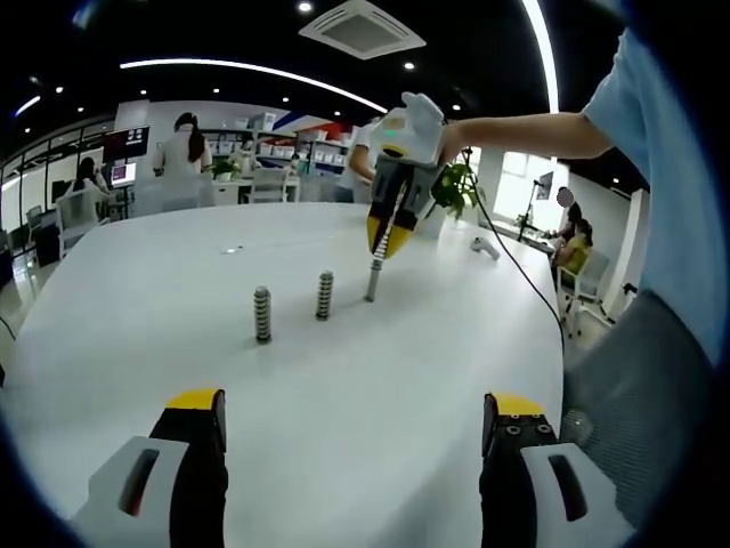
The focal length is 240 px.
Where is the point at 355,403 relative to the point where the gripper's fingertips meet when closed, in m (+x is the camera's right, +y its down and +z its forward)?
(-0.007, 0.038, 0.062)

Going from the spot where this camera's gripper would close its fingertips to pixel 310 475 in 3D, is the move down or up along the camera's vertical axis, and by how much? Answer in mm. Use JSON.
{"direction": "down", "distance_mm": 62}

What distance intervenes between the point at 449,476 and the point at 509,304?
394 mm

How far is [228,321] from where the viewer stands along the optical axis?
0.787 ft

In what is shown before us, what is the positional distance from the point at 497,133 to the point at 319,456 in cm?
39.2

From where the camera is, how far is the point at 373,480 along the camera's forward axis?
11.7 centimetres

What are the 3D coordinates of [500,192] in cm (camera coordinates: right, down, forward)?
(326.1, -211.7, 459.0)

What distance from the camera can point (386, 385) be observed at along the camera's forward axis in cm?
20.1

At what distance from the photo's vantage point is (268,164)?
192.40 inches

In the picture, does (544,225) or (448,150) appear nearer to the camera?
(448,150)

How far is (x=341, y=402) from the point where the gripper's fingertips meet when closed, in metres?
0.07

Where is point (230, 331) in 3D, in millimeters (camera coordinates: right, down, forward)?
(-136, 50, 226)

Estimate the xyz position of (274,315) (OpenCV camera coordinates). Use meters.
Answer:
(-0.099, 0.037, 0.269)

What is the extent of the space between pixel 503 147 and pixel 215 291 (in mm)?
444

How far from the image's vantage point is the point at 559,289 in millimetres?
2198

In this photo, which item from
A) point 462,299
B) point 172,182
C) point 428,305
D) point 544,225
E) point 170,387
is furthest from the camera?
point 544,225

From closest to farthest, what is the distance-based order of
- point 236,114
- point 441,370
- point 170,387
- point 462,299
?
point 170,387, point 441,370, point 462,299, point 236,114

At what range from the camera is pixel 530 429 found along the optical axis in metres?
0.06

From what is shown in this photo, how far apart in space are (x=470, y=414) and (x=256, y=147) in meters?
6.05

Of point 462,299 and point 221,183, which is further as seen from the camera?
point 221,183

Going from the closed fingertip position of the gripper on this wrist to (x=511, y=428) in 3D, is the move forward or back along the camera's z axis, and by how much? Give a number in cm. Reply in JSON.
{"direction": "back", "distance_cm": 4.9}

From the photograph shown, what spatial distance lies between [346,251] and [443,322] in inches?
11.32

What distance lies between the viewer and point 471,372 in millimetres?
228

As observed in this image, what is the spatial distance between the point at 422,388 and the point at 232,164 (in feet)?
12.21

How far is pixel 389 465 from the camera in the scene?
12.9cm

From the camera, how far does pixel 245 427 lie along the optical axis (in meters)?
0.14

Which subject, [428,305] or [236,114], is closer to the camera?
[428,305]
